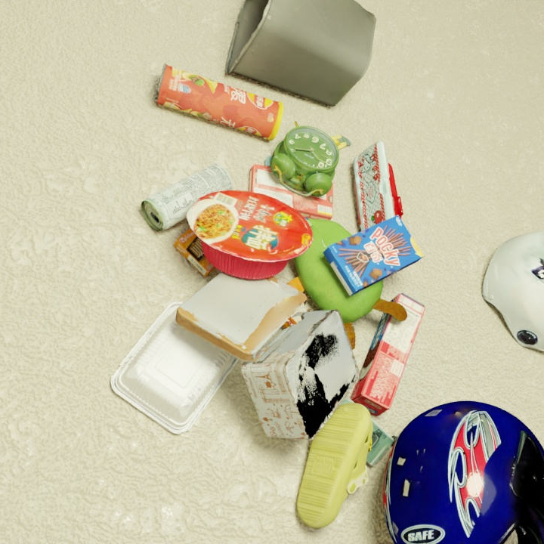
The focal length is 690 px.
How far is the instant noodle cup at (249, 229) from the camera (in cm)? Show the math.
Edges: (189, 227), (311, 227)
True span across the view: about 18.8 cm
Apparent span = 311 - 189 = 122 px
Distance = focal length * true span / apparent span = 690 * 18.8 / 122 = 106.3 cm
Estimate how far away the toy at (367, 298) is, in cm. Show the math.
Edges: (316, 218), (390, 319)
True span across the view: about 20.9 cm
Apparent span = sqrt((390 - 316)^2 + (319 - 218)^2) = 125 px
Distance = focal length * true span / apparent span = 690 * 20.9 / 125 = 115.4 cm
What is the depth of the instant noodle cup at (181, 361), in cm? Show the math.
Edges: (179, 304), (115, 393)
True span across the view: about 16.1 cm
Apparent span = sqrt((179 - 115)^2 + (393 - 304)^2) = 110 px
Distance = focal length * true span / apparent span = 690 * 16.1 / 110 = 101.0 cm
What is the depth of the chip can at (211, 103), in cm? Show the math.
Edges: (158, 83), (280, 123)
True span across the view: about 22.5 cm
Apparent span = sqrt((280 - 158)^2 + (123 - 83)^2) = 128 px
Distance = focal length * true span / apparent span = 690 * 22.5 / 128 = 121.3 cm
